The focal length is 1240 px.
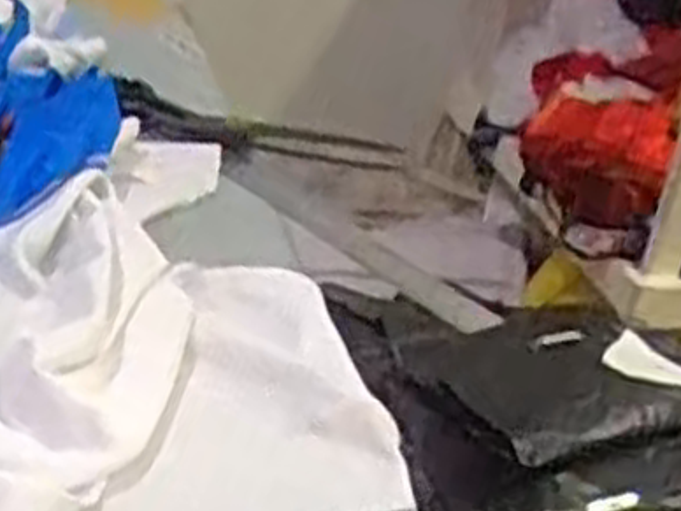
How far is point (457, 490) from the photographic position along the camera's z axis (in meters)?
1.026

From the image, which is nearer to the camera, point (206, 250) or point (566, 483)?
point (206, 250)

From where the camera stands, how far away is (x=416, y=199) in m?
2.186

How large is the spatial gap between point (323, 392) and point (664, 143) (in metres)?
1.030

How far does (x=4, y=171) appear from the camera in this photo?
73.3 cm

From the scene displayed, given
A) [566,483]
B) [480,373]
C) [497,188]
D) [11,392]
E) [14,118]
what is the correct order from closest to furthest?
1. [11,392]
2. [14,118]
3. [566,483]
4. [480,373]
5. [497,188]

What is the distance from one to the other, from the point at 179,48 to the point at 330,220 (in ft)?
2.478

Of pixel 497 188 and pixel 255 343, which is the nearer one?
pixel 255 343

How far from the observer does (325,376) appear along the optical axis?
57.5 centimetres

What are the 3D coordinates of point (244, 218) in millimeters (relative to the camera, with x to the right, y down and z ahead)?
(-56, -22, 730)

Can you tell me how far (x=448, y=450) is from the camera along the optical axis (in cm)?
101.9

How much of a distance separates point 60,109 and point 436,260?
1238 mm

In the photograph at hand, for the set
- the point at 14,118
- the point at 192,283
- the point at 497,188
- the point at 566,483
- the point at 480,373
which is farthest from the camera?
the point at 497,188

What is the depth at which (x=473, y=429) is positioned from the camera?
1022 millimetres

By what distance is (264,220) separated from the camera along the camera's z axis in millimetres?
736

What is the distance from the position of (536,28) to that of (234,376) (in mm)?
1636

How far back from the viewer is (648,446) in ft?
3.536

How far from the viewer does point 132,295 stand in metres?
0.607

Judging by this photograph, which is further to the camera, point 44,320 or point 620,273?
point 620,273

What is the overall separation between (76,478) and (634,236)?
1180 millimetres

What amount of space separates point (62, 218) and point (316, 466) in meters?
0.213

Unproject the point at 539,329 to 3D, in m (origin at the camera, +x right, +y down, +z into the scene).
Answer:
(0.178, 0.066, 1.145)

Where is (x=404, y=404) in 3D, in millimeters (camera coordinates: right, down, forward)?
(52, 124, 1046)
